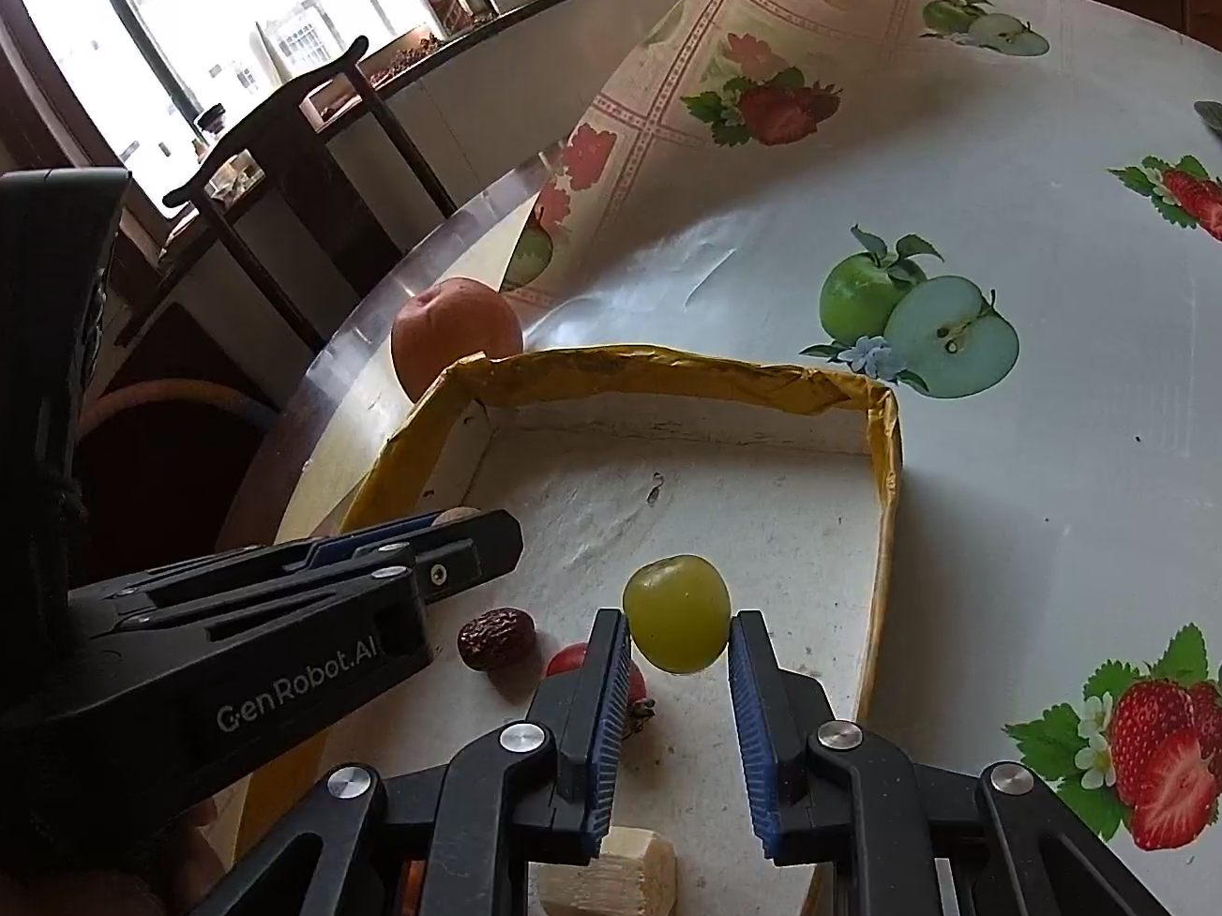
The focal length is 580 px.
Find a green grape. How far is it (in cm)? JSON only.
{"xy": [676, 611], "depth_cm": 11.6}
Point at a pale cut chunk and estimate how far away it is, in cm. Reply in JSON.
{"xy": [613, 878], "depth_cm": 12.3}
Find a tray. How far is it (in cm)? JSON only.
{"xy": [659, 367], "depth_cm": 21.1}
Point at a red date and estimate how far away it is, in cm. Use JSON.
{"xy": [496, 637], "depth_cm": 19.3}
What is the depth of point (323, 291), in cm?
92.4
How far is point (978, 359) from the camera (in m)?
0.208
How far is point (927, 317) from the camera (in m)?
0.223
